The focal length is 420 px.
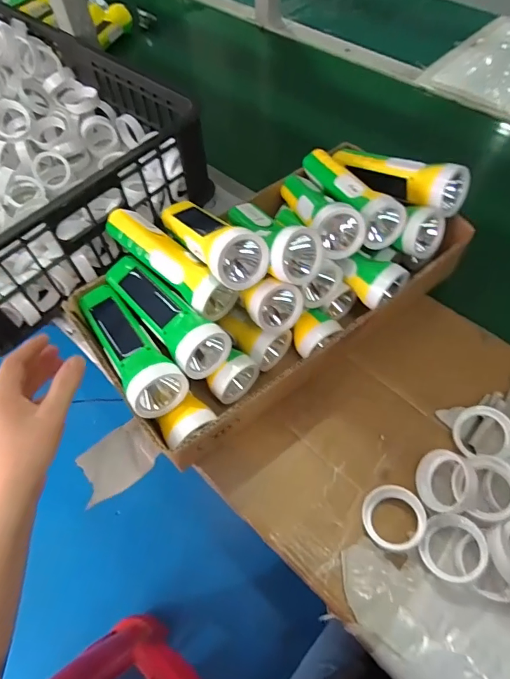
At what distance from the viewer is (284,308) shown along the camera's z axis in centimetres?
43.3

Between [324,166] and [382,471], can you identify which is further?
[324,166]

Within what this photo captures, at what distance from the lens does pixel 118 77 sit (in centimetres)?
61.4

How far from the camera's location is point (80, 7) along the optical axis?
0.619 meters

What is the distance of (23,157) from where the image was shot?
2.060 feet

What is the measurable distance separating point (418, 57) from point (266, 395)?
811 millimetres

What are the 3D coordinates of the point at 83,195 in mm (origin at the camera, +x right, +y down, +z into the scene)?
(-188, -157, 461)

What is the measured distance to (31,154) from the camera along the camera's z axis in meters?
0.639

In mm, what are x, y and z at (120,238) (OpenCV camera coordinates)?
(-145, -109, 455)

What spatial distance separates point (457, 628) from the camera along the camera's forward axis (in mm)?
342

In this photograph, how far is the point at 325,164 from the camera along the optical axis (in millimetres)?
509

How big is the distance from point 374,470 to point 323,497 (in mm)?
58

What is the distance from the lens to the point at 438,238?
1.545 ft

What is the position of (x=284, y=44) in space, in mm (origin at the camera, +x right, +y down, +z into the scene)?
(63, -628, 900)

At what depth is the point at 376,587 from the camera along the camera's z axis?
36.3 centimetres

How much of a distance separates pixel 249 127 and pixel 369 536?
106.8 cm

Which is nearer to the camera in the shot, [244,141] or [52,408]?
[52,408]

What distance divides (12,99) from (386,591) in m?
0.833

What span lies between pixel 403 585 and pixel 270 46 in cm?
102.9

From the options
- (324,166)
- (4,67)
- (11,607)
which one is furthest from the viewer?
(4,67)

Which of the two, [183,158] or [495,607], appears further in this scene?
[183,158]

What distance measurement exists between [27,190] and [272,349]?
18.70 inches

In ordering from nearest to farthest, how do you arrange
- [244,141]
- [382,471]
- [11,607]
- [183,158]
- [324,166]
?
[11,607]
[382,471]
[324,166]
[183,158]
[244,141]
